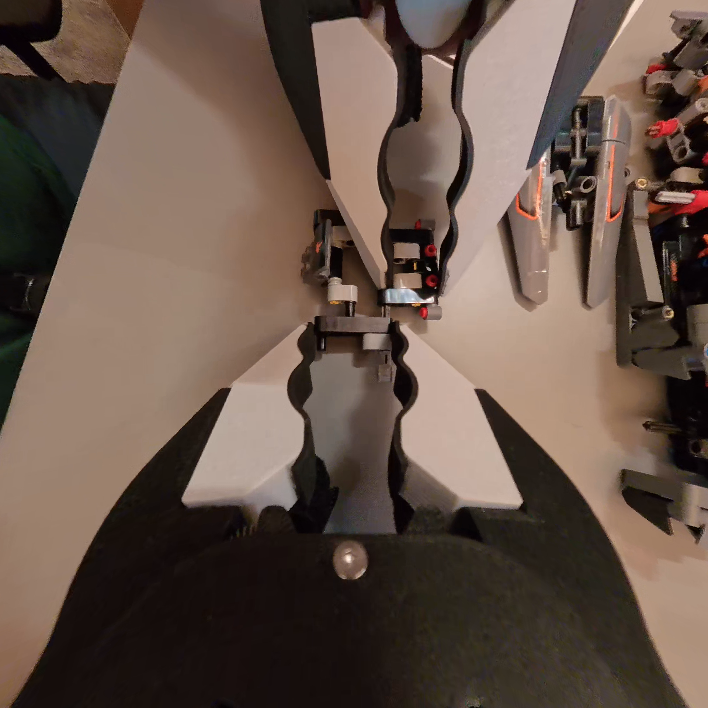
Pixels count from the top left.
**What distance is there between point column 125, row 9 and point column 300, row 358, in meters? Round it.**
around 0.71m

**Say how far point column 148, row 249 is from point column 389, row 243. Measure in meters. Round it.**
around 0.14m

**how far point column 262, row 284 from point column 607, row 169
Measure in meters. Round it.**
around 0.19m

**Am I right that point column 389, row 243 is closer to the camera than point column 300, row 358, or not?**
no

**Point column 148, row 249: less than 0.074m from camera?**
no

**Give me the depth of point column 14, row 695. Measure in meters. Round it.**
around 0.14m

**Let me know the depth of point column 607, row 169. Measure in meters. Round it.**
around 0.16m

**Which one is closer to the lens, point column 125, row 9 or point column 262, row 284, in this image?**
point column 262, row 284

